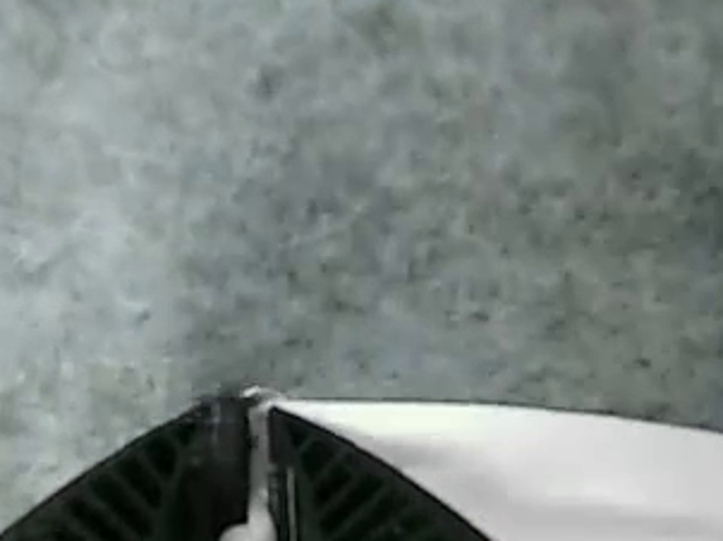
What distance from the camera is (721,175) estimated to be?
10.2 cm

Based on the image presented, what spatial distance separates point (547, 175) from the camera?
10.1 cm

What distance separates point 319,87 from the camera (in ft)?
0.31

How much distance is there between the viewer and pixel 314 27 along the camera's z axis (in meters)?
0.09

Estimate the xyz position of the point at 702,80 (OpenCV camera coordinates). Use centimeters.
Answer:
(3.0, -1.7, 9.7)

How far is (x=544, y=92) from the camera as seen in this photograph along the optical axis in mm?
97

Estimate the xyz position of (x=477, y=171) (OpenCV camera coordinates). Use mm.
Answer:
(11, -9, 100)

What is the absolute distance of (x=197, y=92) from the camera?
0.10 metres

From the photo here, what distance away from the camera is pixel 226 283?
4.04 inches

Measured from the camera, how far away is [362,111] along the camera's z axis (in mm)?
97

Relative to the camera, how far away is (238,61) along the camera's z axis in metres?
0.09
